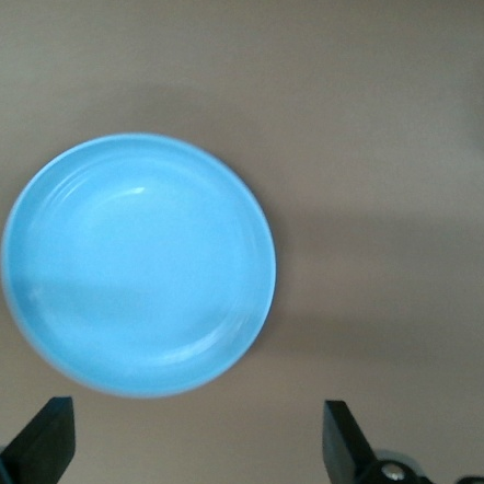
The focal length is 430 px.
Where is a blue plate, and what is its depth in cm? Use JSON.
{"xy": [138, 267], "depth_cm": 33.0}
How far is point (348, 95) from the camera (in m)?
0.308
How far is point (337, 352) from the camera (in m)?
0.356
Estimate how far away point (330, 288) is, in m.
0.342
